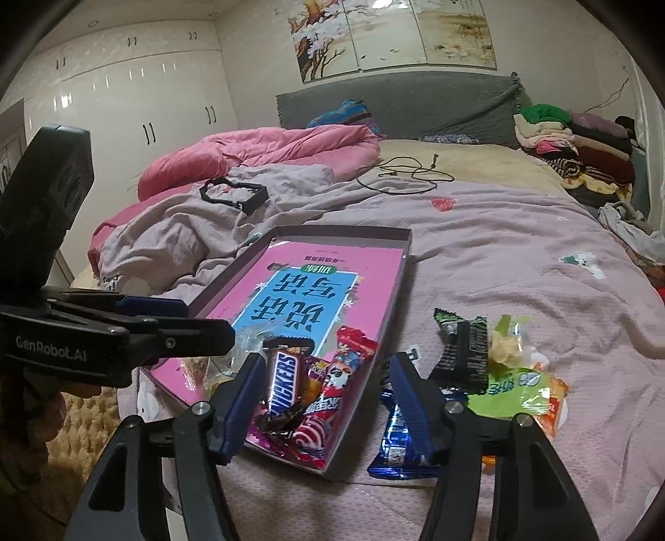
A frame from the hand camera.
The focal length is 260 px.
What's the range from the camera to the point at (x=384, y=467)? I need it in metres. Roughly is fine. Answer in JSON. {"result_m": 0.13}
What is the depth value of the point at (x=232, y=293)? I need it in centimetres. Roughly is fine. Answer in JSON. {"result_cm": 33}
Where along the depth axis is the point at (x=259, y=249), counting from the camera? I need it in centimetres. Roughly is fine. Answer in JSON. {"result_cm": 38}
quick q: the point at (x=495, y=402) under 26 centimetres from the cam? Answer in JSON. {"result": true}
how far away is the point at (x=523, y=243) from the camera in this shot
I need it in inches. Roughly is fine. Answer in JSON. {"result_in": 12}
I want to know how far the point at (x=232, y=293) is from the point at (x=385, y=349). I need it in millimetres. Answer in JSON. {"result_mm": 216}
